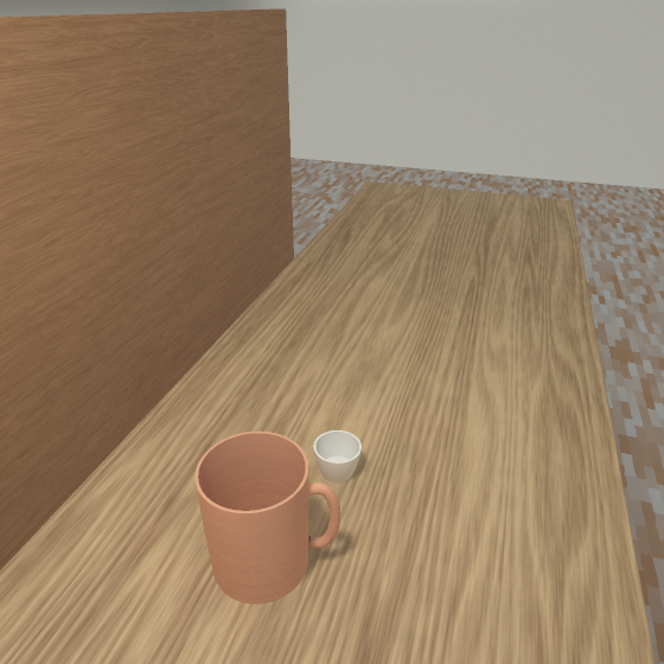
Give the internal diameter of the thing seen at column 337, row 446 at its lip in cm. 4.9 centimeters.
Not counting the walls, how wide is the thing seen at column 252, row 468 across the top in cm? 9.0 centimeters.
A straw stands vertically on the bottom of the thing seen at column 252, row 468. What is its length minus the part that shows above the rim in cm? 11.8 centimeters.
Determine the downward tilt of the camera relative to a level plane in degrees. 31 deg.
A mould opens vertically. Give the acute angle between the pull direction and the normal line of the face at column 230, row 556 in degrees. 89 deg.
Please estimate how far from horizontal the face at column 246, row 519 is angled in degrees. 90 deg.
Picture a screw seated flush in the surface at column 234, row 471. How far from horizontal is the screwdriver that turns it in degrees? 1 deg.
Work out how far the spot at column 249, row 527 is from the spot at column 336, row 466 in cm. 17.0 centimeters.
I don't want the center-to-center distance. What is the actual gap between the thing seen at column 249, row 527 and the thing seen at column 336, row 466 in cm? 6.5 centimeters.
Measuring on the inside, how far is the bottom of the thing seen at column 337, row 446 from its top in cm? 3.2 centimeters.
